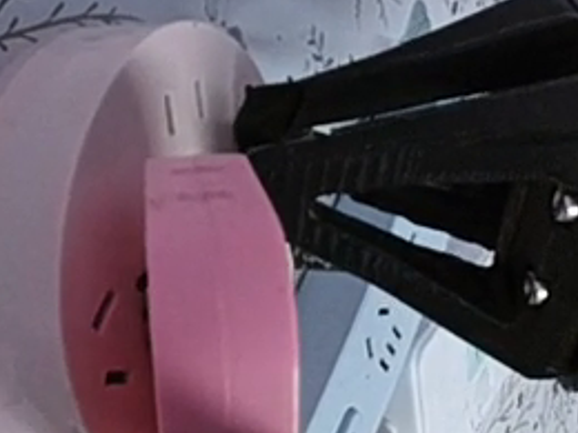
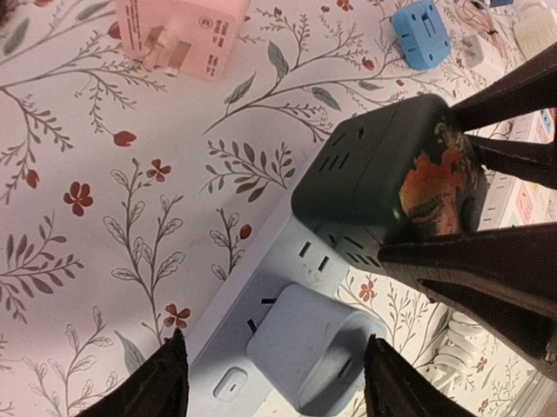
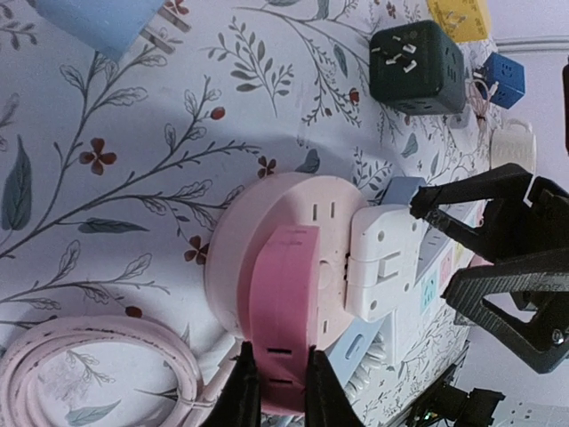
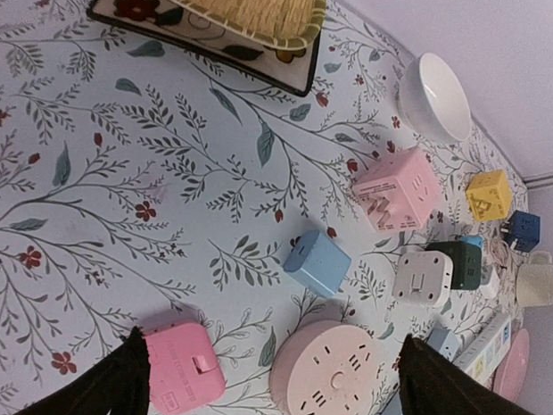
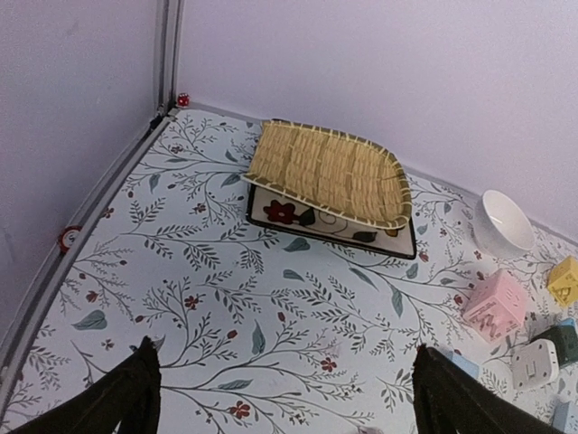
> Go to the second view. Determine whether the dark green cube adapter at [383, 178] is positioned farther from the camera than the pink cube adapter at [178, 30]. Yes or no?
no
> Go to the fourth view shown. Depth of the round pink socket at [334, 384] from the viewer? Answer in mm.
The depth is 223 mm.
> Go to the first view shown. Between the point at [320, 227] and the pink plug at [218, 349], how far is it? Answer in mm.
Close to 72 mm.
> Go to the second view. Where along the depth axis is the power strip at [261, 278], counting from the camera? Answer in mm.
Depth: 122 mm.
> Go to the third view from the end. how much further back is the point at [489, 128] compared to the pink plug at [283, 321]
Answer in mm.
It's 371 mm farther away.
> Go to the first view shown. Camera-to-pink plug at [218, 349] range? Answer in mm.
The depth is 82 mm.
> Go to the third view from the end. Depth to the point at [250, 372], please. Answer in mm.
That's 75 mm.
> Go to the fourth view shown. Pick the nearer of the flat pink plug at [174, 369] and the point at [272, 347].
That would be the flat pink plug at [174, 369].
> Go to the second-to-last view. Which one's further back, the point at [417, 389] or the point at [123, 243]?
It's the point at [123, 243].
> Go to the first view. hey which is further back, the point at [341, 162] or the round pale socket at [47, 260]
My answer is the point at [341, 162].
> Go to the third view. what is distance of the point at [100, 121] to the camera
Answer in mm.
Close to 102 mm.
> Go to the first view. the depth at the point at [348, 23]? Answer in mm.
About 271 mm.
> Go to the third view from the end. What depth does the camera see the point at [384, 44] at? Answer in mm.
Somewhere near 185 mm.
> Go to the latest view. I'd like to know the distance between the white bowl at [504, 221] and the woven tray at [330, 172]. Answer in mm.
Best guess: 311 mm.
